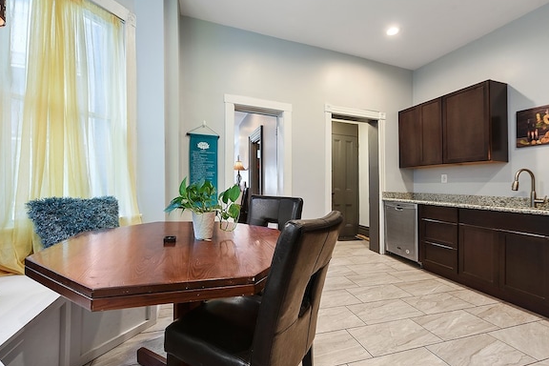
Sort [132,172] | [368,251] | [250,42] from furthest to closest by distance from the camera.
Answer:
[368,251], [250,42], [132,172]

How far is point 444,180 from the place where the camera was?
152 inches

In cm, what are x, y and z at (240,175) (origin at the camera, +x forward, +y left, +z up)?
(750, 98, 21)

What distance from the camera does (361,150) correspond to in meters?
5.65

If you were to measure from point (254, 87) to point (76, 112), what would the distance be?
210 centimetres

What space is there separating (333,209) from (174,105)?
11.1ft

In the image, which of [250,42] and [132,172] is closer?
[132,172]

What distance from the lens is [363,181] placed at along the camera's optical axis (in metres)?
5.63

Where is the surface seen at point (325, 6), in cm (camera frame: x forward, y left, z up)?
(290, -58, 202)

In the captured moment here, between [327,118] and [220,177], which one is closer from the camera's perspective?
[220,177]

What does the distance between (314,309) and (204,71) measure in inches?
118

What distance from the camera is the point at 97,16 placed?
210cm

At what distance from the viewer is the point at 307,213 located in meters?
3.78

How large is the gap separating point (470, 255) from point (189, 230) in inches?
118

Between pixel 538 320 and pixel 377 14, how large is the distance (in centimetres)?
341

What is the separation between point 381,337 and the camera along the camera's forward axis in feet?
6.26

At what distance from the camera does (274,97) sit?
3554 millimetres

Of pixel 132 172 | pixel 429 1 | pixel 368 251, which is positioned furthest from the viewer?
pixel 368 251

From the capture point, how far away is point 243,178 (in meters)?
7.87

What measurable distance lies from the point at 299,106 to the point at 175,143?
1.86m

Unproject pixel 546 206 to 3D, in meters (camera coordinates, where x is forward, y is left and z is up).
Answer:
(2.68, -2.84, -0.24)

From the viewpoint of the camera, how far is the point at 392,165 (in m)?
4.32

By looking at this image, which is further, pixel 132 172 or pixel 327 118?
pixel 327 118
